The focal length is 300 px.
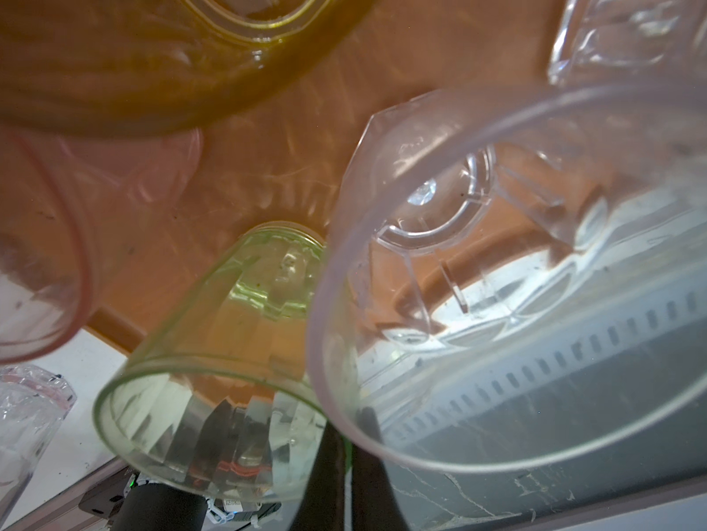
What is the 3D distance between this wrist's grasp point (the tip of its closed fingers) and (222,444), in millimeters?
51

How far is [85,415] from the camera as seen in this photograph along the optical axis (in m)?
0.21

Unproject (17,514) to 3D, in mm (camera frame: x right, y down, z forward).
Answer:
(-334, 230, 288)

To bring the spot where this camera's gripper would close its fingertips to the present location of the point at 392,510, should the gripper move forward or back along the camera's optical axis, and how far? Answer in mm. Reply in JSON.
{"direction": "back", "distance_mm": 35}

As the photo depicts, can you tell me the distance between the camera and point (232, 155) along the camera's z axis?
121mm

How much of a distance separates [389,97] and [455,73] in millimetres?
25

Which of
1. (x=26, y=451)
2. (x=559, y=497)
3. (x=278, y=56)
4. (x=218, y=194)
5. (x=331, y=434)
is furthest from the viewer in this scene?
(x=559, y=497)

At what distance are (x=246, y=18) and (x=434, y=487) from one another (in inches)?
13.20

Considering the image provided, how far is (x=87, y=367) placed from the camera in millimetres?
186

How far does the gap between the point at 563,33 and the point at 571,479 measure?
32.6 centimetres

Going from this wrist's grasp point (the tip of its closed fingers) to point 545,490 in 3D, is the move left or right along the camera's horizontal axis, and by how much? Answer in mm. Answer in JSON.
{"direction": "right", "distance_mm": 179}

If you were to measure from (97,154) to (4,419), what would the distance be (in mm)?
161

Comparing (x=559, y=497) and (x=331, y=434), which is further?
(x=559, y=497)

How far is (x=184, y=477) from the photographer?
10.5 cm

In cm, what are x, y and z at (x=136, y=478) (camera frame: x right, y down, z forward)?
(-16.8, 15.3, 22.6)

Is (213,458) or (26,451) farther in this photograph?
(26,451)

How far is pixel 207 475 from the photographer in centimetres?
10.8

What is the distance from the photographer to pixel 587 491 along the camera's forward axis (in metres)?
0.28

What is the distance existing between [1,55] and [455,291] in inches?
7.95

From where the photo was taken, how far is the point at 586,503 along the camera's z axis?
0.973 feet

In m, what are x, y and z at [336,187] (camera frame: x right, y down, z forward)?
(-0.008, -0.032, 0.129)

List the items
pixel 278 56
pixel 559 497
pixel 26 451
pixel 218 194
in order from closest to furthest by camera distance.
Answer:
pixel 278 56
pixel 218 194
pixel 26 451
pixel 559 497

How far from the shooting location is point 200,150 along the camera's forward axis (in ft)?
0.39

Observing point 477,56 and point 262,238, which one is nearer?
point 477,56

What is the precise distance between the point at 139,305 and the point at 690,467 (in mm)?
445

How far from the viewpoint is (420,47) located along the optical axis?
0.343 feet

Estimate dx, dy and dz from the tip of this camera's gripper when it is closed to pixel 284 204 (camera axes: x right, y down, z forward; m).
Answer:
(-0.028, -0.075, 0.038)
